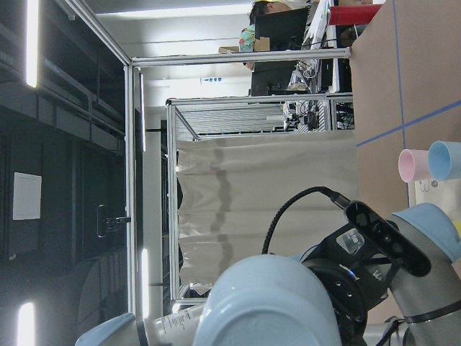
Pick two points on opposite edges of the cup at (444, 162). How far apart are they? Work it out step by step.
Actual size ~ 7.1 cm
Edges: (444, 141), (444, 179)
Apparent size = 179 - 141 = 38 px
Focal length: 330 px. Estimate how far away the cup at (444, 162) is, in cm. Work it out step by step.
Distance = focal length * actual size / apparent size = 330 * 7.1 / 38 = 61.7 cm
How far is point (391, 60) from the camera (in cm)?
100.1
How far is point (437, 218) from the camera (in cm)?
38.9
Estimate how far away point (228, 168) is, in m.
1.948
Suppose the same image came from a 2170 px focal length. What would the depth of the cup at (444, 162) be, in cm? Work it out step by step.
Distance = focal length * actual size / apparent size = 2170 * 7.1 / 38 = 405.4 cm
